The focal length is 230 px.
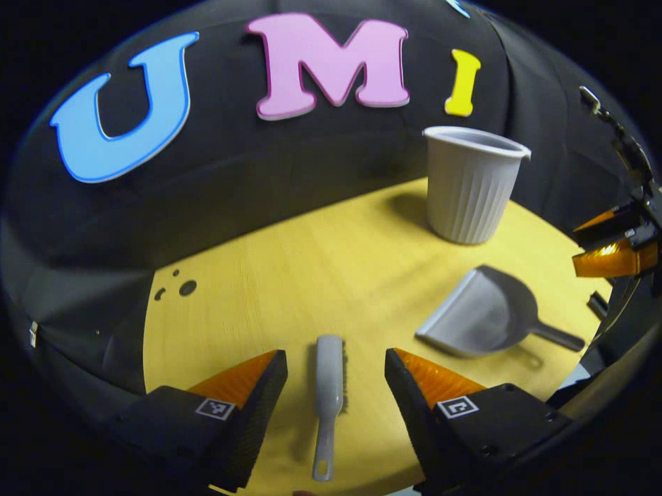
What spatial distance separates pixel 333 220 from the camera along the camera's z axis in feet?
1.832

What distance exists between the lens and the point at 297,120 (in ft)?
1.138

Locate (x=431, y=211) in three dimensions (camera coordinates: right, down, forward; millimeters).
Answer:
(220, -91, 454)

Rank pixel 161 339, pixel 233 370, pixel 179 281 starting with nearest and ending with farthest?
pixel 233 370, pixel 161 339, pixel 179 281

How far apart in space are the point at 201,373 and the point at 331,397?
0.769ft

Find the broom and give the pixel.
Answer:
(328,397)

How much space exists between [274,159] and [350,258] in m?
0.267

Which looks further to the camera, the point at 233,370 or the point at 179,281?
the point at 179,281

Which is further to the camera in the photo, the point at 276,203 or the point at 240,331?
the point at 276,203

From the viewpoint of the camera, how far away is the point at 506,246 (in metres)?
0.417

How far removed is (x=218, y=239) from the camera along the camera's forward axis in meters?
0.463

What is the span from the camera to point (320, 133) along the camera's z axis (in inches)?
15.15

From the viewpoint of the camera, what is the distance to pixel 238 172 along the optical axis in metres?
0.378

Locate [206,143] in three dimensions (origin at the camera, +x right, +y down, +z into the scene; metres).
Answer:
(-0.219, -0.210, 0.312)

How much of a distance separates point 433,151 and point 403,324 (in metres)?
0.348

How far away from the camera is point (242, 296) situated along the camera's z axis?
0.400 metres

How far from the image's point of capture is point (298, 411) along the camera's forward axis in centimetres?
22.7

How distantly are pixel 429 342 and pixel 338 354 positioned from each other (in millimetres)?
142
